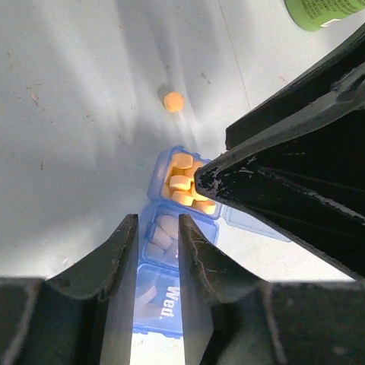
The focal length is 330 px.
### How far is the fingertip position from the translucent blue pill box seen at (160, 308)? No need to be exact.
4cm.

